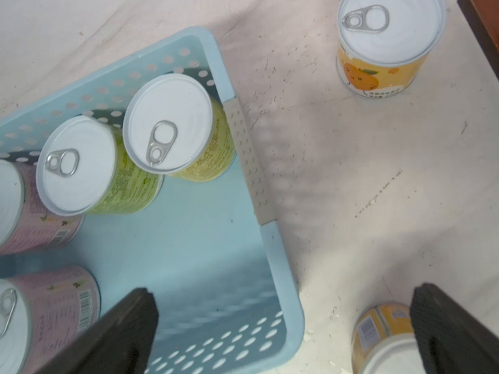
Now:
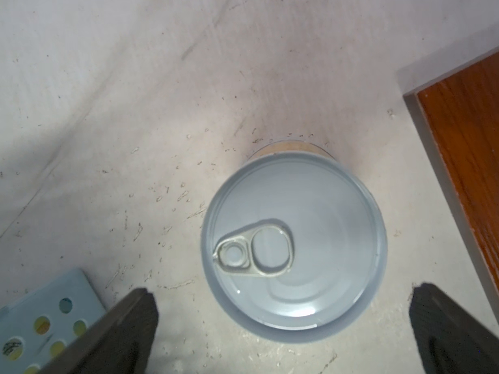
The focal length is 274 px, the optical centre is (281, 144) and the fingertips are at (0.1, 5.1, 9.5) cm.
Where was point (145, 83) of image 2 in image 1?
out of view
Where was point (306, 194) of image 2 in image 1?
out of view
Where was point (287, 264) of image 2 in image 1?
[383, 27]
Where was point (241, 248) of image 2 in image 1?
[358, 18]
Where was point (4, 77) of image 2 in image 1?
out of view
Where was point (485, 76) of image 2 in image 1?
out of view
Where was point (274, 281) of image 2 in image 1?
[375, 36]
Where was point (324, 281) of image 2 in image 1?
[405, 38]
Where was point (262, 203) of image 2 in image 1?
out of view
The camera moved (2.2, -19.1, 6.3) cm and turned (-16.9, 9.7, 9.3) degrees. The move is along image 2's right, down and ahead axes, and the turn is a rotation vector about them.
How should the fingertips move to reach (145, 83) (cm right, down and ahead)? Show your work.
Match in image 1: out of view, so can't triangulate
Depth ≈ 16.9 cm
Right of the camera ≈ -8.4 cm
Down from the camera ≈ -3.5 cm
From the fingertips = (right, down, depth) - fingertips = (-8.4, -3.5, 16.9) - (0.1, 5.1, 9.5) = (-8.5, -8.6, 7.4) cm
Between the fingers? no
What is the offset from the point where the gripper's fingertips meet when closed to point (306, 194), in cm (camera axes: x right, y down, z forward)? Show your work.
Match in image 1: out of view, so can't triangulate
Depth ≈ 11.0 cm
Right of the camera ≈ 1.0 cm
Down from the camera ≈ 1.8 cm
From the fingertips = (right, down, depth) - fingertips = (1.0, 1.8, 11.0) - (0.1, 5.1, 9.5) = (0.9, -3.3, 1.5) cm
Between the fingers? no
